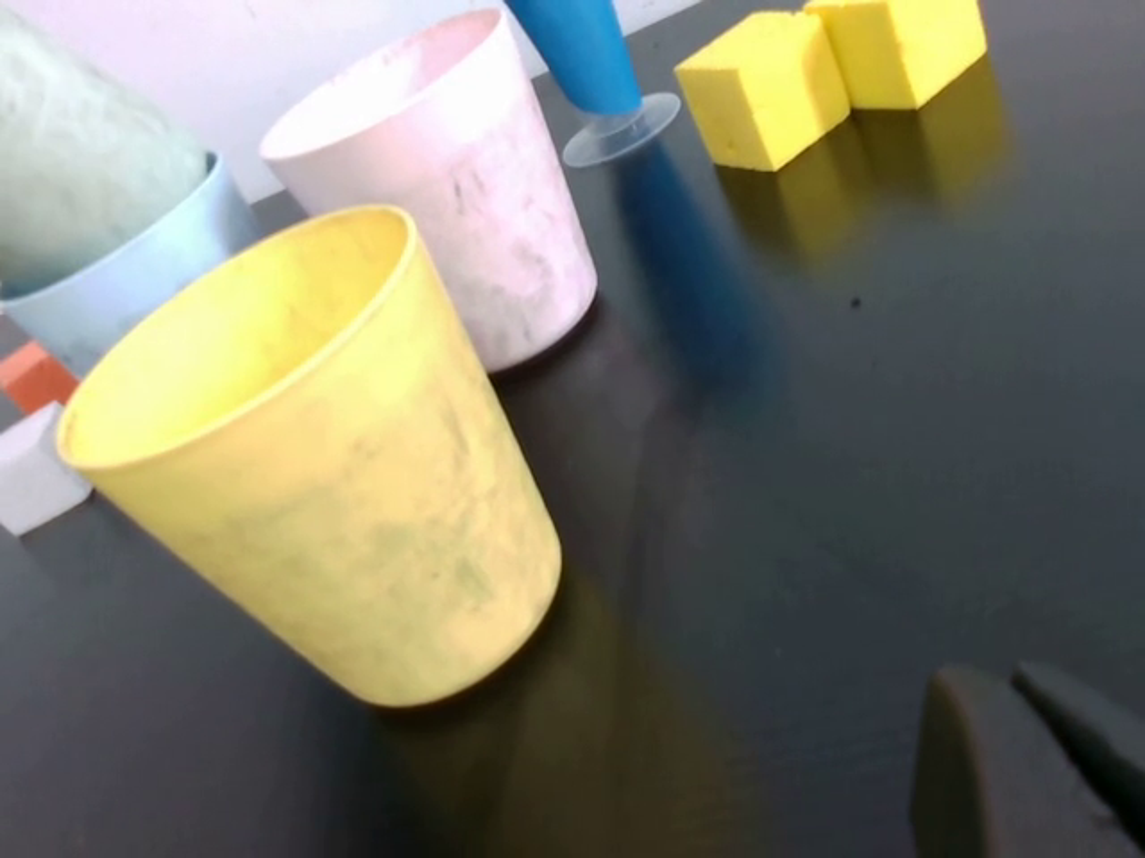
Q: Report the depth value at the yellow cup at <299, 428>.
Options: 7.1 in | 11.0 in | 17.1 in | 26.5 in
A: 7.1 in
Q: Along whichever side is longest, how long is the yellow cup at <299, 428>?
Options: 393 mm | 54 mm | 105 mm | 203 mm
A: 105 mm
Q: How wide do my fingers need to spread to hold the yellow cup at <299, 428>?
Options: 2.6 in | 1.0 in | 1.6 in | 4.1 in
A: 2.6 in
